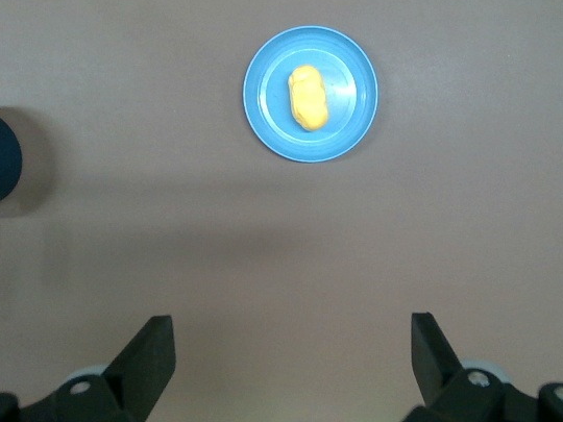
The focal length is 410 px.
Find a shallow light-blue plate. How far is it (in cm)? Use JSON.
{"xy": [322, 47], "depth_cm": 59.3}
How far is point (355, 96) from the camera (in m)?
0.601
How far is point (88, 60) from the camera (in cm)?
61.2
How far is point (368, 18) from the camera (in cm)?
59.7
